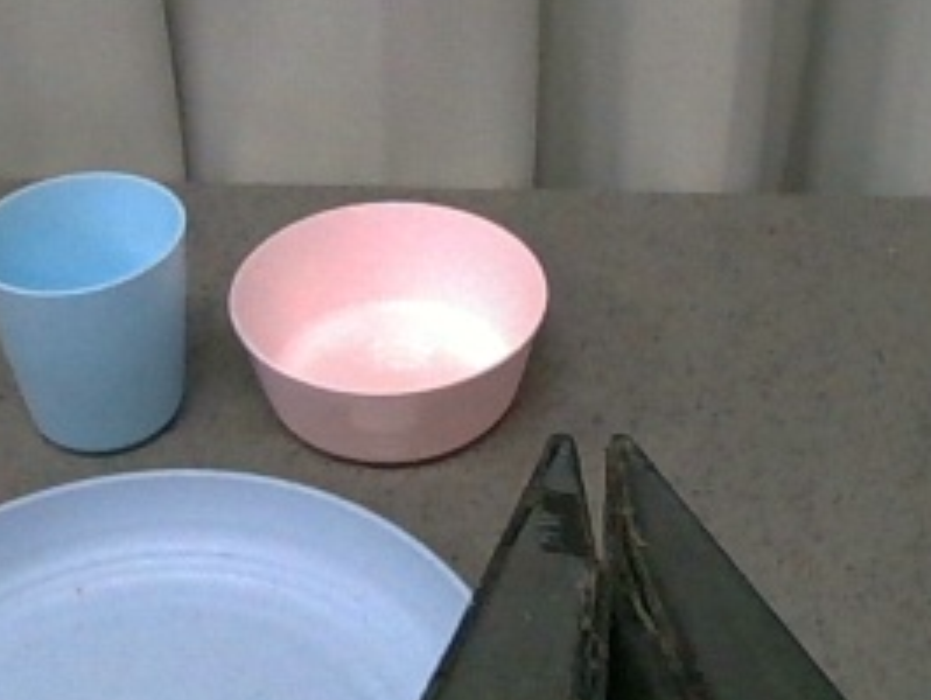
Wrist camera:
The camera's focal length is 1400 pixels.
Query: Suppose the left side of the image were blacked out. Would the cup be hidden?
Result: Yes.
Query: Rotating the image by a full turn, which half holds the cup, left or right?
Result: Left.
